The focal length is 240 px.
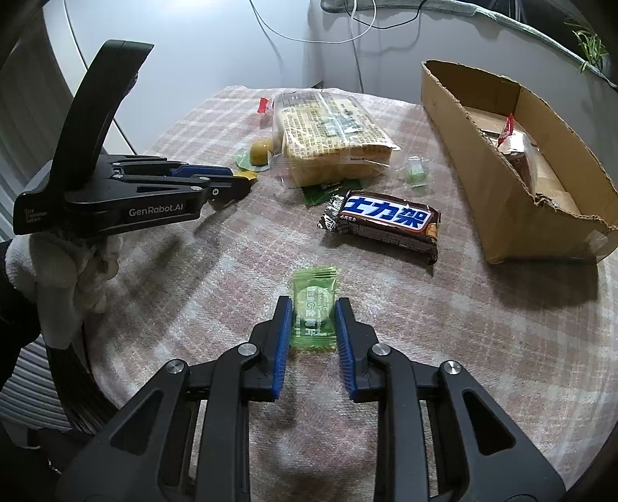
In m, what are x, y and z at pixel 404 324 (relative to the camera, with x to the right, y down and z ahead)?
(0.049, 0.042, 0.113)

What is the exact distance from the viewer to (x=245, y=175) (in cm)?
20.3

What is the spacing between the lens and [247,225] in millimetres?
168

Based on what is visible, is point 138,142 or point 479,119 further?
point 138,142

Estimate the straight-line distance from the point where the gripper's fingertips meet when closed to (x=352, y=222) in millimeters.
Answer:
55

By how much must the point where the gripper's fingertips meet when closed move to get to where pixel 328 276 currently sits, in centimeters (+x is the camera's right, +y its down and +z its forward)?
(0.9, -1.8, 0.2)

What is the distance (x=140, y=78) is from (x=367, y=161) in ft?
1.261

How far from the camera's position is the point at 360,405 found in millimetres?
94

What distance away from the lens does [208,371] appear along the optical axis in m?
0.070

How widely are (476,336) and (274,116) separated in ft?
0.789

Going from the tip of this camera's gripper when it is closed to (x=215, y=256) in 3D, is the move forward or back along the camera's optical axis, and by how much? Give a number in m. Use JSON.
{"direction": "forward", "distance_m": 0.027}

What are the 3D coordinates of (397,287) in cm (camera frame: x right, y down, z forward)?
(4.9, 2.5, 12.7)

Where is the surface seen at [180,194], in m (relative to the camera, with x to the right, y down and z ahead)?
(-0.069, -0.026, 0.111)

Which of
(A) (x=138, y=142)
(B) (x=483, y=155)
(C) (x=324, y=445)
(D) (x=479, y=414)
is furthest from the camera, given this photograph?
(A) (x=138, y=142)

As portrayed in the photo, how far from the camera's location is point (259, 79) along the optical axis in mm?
454

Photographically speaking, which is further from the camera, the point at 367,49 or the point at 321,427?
the point at 367,49

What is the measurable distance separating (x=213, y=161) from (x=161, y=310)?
163 mm

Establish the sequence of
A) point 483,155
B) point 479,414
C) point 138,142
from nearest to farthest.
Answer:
point 479,414 → point 483,155 → point 138,142

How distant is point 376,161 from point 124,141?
0.378 metres

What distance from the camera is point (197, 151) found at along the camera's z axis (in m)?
0.248

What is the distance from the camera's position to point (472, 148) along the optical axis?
12.2 cm

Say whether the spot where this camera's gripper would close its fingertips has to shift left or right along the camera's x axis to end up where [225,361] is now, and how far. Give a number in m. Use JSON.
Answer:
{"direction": "left", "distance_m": 0.030}

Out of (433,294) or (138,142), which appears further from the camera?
(138,142)

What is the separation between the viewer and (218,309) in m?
0.133

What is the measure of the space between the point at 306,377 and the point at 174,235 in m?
0.149

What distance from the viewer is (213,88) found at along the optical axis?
1.211ft
